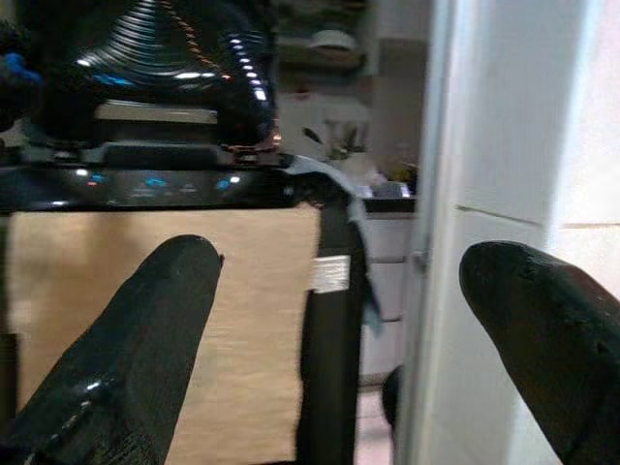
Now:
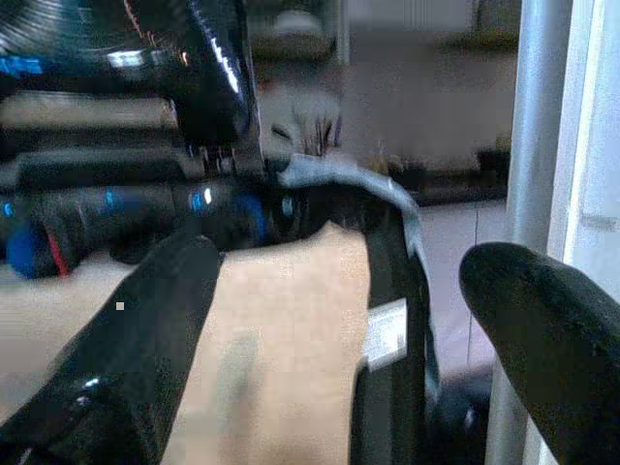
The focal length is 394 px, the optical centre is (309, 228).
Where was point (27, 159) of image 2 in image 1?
[110, 144]
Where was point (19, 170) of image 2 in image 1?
[104, 151]
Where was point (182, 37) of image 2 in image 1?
[226, 64]
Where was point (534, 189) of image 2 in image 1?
[430, 189]
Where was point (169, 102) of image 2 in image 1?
[213, 111]
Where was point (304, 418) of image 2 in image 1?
[272, 317]
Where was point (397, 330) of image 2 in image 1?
[342, 276]
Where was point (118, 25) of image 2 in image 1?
[182, 55]
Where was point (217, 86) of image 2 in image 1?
[248, 101]
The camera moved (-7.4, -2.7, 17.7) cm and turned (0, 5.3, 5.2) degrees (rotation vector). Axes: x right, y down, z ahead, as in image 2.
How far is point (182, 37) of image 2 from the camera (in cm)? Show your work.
Same point in image 1: (226, 64)
Lens distortion: small
With the camera's turn undone = (226, 64) rotated by (0, -5.3, -5.2) degrees = (172, 70)
Shift in y = 70 - 37 = 33 px
Pixels from centre = 70 - 228 = -158 px
Depth = (focal length * move down - pixels from centre * move ahead) / shift = (394 * (-2.7) - (-158) * 17.7) / 33 = (-1063.8 - (-2796.6)) / 33 = 1732.8 / 33 = 52.5 cm
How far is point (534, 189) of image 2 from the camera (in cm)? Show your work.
Same point in image 1: (430, 189)
Lens distortion: small
With the camera's turn undone = (430, 189) rotated by (0, -5.3, -5.2) degrees = (387, 181)
Shift in x = 387 - 534 = -147 px
Pixels from centre = 387 - 309 = 78 px
Depth = (focal length * move right - pixels from centre * move ahead) / shift = (394 * (-7.4) - 78 * 17.7) / (-147) = (-2915.6 - 1380.6) / (-147) = -4296.2 / (-147) = 29.2 cm
